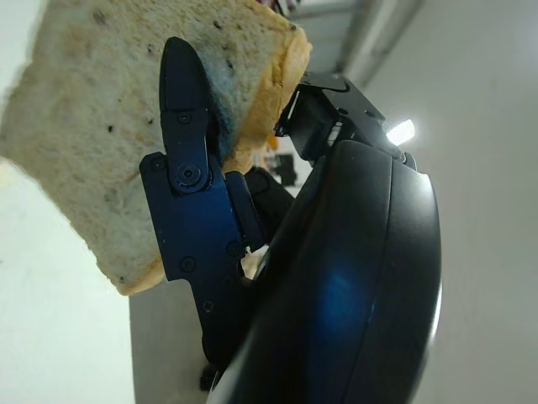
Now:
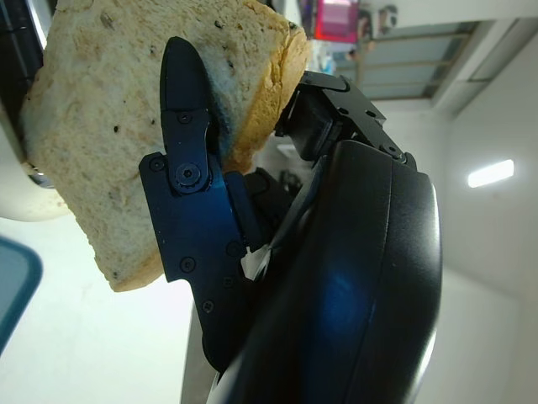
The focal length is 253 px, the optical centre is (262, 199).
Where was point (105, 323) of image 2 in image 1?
[23, 353]
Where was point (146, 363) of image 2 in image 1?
[86, 381]
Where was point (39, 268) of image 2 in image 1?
out of view
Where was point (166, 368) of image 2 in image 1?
[111, 381]
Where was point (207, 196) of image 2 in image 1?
on the gripper
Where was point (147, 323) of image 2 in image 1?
[77, 342]
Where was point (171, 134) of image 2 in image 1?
on the gripper
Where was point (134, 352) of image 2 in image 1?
[67, 374]
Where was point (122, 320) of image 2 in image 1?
[44, 345]
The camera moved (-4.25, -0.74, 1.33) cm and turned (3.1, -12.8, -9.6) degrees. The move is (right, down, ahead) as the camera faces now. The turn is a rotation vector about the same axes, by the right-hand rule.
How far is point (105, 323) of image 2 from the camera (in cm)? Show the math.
Same point in image 1: (23, 353)
Lens distortion: too large to triangulate
Depth by eye ≈ 37.9 cm
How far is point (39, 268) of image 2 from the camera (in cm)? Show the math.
Same point in image 1: out of view, so can't triangulate
Depth by eye ≈ 28.0 cm
